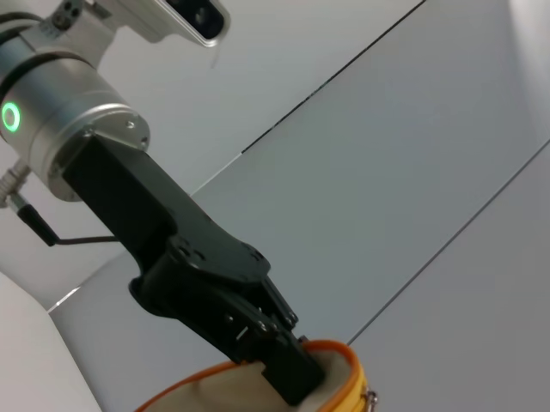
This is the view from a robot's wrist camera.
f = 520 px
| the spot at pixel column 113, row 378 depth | 71.5 cm. |
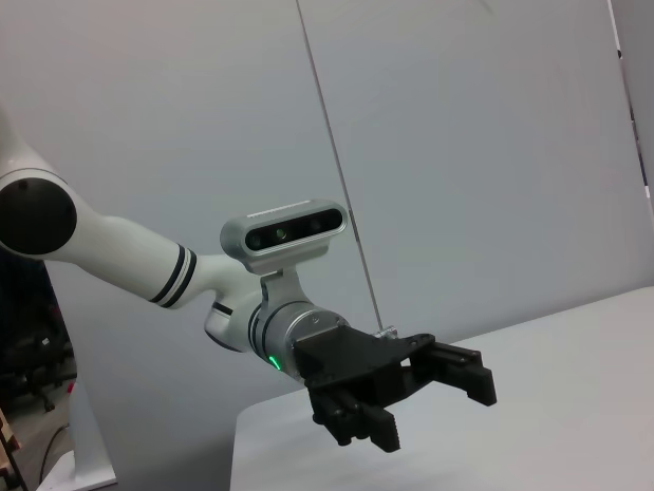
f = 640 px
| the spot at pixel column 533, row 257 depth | 94.3 cm. |
